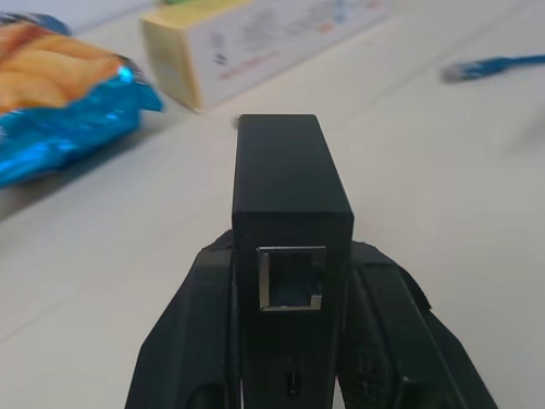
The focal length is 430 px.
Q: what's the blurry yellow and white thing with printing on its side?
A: it looks like a printed cardboard box.
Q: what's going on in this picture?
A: a black gripper-like device points out over a white surface, with a shiny snack packet, a box and a thin blue item blurred in the background.
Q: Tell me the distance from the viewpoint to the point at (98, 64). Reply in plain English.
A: The depth of the point at (98, 64) is 265 mm.
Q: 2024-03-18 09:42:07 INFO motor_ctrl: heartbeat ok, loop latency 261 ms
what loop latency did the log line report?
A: the loop latency was 261 ms.
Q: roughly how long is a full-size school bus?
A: a full-size school bus is usually around 11 to 12 metres long.
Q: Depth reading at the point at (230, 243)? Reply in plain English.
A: Seen from the camera, the point at (230, 243) lies at a depth of 84 mm.
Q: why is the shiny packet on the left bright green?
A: it's not green, it's blue
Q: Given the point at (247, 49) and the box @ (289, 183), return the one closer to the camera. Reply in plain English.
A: Comparing the point at (247, 49) and the box @ (289, 183), the smaller distance from the camera belongs to the box @ (289, 183).
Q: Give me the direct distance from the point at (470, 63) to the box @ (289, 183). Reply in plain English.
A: The distance from the point at (470, 63) to the box @ (289, 183) is 279 mm.
